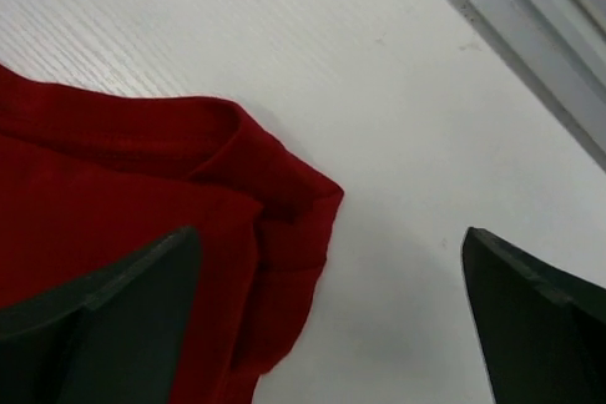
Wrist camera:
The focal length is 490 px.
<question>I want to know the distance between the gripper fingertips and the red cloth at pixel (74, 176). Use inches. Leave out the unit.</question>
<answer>4.5</answer>
